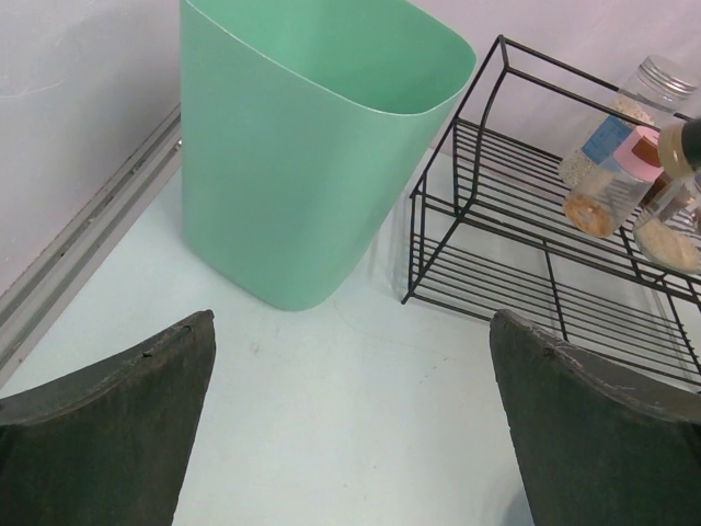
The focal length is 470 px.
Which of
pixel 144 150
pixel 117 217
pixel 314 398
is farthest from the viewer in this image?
pixel 144 150

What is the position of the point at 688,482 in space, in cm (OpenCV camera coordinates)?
(4.5, 2.9, 6.1)

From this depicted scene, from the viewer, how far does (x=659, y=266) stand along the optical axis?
18.61 inches

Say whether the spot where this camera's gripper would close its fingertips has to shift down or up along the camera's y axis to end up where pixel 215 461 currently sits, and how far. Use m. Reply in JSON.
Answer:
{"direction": "down", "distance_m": 0.142}

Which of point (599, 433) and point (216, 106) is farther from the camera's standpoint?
point (216, 106)

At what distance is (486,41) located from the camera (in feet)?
2.133

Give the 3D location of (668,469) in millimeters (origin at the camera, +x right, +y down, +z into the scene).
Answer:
(44, 29, 64)

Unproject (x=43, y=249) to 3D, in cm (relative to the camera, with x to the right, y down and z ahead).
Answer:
(-32.6, -1.5, 50.0)

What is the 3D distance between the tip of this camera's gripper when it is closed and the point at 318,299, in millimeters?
342

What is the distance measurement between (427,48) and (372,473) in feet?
1.292

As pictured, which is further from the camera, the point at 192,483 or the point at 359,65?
the point at 359,65

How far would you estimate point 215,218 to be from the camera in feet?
1.424

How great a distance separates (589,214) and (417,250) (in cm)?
20.2

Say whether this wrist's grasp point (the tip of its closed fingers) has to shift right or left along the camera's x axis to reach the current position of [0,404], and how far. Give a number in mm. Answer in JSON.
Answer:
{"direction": "left", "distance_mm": 60}

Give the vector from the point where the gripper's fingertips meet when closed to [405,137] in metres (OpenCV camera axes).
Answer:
(0.038, -0.106, 0.175)

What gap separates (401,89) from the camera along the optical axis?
0.477m

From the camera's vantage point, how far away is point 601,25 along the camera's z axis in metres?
0.608

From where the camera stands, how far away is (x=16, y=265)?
466 millimetres

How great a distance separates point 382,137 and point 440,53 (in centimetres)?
17.8

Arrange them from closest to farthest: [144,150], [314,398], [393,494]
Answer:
[393,494]
[314,398]
[144,150]

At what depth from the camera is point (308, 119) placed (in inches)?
12.31

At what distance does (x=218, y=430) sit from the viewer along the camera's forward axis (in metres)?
0.397

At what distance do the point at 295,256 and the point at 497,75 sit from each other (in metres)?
0.457

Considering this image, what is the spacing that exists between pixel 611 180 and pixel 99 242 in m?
0.535

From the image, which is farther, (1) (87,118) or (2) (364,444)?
(1) (87,118)

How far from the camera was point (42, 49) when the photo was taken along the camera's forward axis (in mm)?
392

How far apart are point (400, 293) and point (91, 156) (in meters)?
0.380
